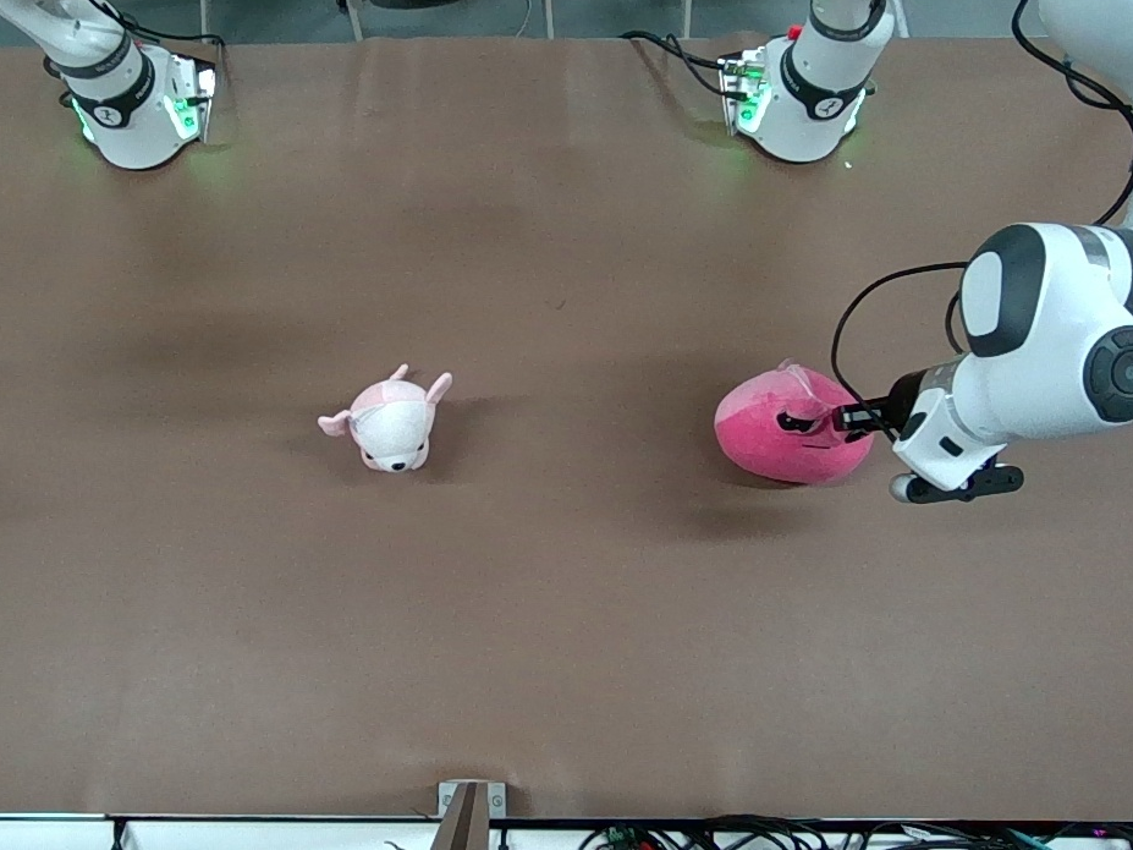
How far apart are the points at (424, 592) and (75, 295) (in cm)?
69.4
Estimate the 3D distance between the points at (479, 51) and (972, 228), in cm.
82.6
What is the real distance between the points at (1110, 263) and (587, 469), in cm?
61.9
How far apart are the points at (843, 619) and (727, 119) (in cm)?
79.1
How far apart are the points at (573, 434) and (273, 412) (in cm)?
42.7
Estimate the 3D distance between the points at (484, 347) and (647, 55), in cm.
60.8
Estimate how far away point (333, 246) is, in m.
1.237
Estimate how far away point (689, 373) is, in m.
1.155
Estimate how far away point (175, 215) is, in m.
1.266
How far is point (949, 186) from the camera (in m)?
1.261
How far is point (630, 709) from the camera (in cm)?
99.5
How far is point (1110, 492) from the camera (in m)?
1.080
